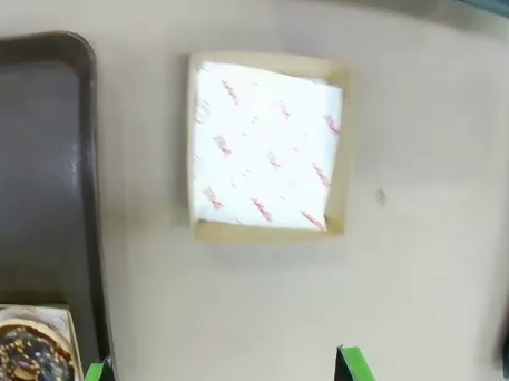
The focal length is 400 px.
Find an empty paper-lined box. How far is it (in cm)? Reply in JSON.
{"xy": [266, 146], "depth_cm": 33.2}
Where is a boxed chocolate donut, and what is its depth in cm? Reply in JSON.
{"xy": [26, 361], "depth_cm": 30.3}
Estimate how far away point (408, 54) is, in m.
0.332
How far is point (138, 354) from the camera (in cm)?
36.3
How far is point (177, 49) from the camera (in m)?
0.298
